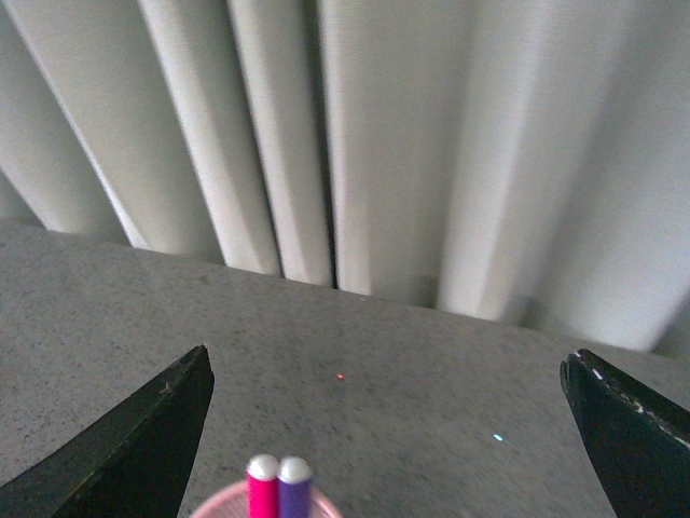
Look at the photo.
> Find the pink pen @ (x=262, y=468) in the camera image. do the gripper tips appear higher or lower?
higher
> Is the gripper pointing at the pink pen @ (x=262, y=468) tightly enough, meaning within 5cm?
no
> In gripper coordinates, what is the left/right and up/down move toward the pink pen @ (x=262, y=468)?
4.7cm to the left; 11.1cm down
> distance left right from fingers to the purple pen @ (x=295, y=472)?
3.1cm to the left
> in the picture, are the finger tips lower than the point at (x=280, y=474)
no
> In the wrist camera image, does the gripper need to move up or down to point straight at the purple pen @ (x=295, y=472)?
down
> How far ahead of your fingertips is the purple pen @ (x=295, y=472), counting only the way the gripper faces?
4.6cm
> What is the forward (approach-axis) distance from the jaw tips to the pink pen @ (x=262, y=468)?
4.8cm
